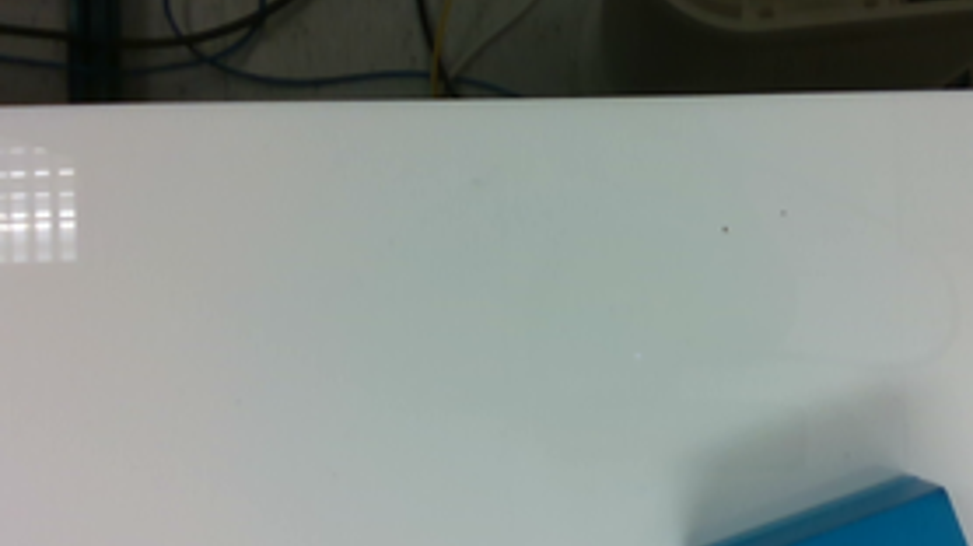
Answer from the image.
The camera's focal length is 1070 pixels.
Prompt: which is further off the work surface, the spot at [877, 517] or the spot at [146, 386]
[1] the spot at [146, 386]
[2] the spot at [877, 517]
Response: 2

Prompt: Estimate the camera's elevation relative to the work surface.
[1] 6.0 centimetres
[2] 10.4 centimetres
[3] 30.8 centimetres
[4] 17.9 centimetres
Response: 3

